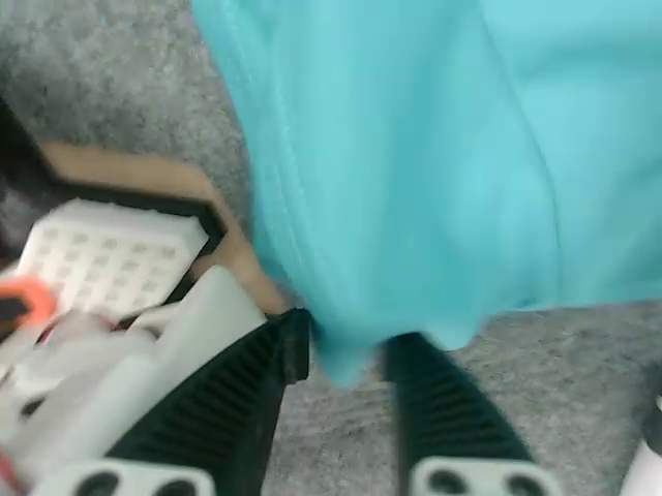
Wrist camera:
### Where along the depth axis is point x=21, y=219, counting from the camera?
(A) 18.2 cm (B) 36.6 cm (C) 25.8 cm
(A)

### Need depth of point x=600, y=147 from the camera.
(A) 14.3 cm (B) 6.8 cm
(A)

### Estimate depth: point x=645, y=84.
(A) 13.3 cm (B) 8.5 cm
(A)

### I want to know how far point x=234, y=467 is from the camera.
(A) 4.0 cm (B) 8.2 cm (C) 16.8 cm (D) 2.0 cm
(B)

### Which one is more distant from the lens: point x=123, y=91 or point x=598, y=60?
(A) point x=598, y=60 (B) point x=123, y=91
(B)

### What's the camera's distance to point x=464, y=94?
(A) 7.8 cm (B) 13.3 cm
(B)

